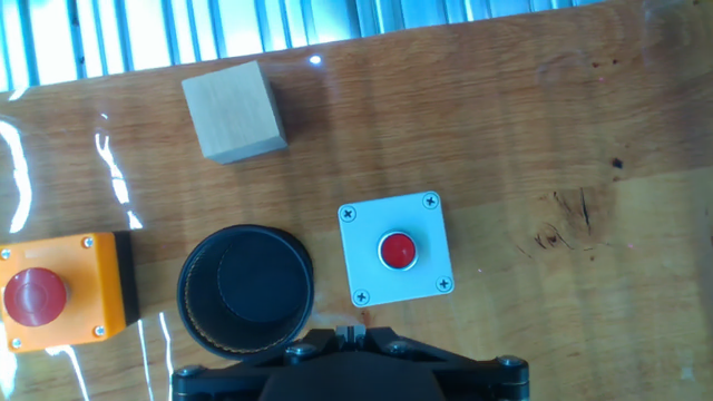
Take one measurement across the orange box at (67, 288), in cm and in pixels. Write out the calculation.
Physical size ≈ 7.5 cm
Endpoints: (60, 238), (75, 343)
Size in the image = √((75 - 60)² + (343 - 238)²) = 106 px
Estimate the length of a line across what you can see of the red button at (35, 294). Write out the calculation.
Physical size ≈ 3.8 cm
Endpoints: (35, 267), (35, 325)
Size in the image = 325 - 267 = 58 px
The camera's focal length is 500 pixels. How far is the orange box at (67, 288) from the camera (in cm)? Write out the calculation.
Depth = focal length × physical size / size in the image = 500 × 7.5 / 106 = 35.4 cm
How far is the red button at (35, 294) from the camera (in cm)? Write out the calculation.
Depth = focal length × physical size / size in the image = 500 × 3.8 / 58 = 32.8 cm
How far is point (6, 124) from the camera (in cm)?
42.3
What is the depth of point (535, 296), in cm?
44.2
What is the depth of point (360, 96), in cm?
44.1
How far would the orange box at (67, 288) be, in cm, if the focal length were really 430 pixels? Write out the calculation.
Depth = focal length × physical size / size in the image = 430 × 7.5 / 106 = 30.4 cm
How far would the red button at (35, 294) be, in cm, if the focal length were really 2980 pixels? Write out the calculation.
Depth = focal length × physical size / size in the image = 2980 × 3.8 / 58 = 195.2 cm
